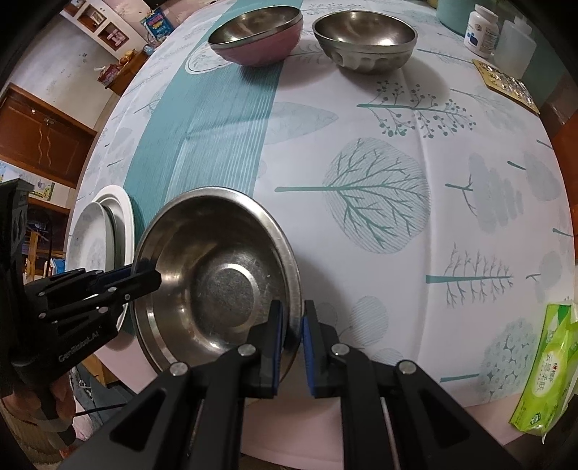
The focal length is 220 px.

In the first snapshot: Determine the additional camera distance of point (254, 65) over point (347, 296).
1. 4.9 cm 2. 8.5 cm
1
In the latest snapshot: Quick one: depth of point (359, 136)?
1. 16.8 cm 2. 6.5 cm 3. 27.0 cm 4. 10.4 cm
1
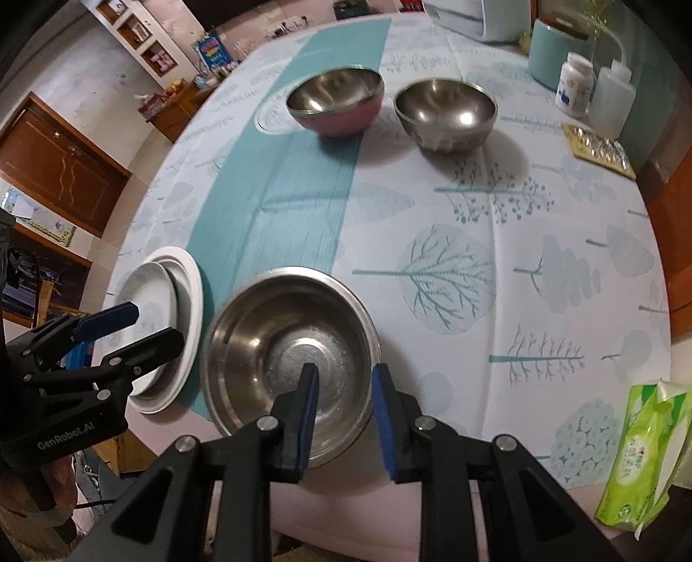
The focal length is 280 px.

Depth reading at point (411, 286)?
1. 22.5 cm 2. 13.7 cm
1
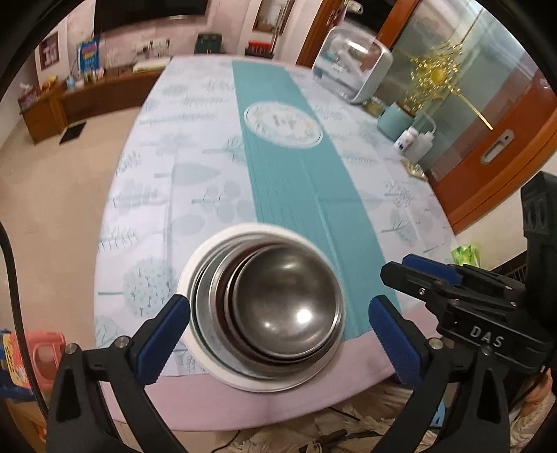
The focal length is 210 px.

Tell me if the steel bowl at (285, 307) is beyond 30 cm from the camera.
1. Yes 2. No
2
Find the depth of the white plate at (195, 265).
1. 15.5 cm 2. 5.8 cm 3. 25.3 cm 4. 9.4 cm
3
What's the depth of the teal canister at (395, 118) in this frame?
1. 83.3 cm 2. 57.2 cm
2
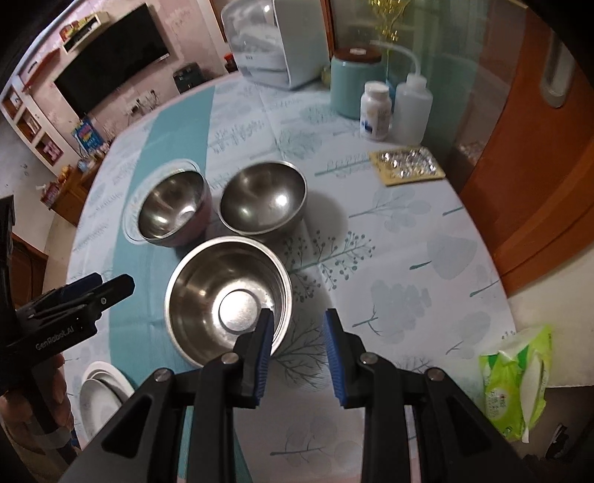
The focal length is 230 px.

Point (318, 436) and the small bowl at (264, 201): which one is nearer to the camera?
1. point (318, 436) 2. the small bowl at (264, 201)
1
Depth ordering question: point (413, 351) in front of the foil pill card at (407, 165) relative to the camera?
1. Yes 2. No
1
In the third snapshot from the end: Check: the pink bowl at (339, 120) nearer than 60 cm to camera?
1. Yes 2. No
1
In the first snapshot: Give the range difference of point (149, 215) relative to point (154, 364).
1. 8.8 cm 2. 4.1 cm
1
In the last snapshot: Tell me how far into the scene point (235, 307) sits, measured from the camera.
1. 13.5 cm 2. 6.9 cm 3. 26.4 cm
3
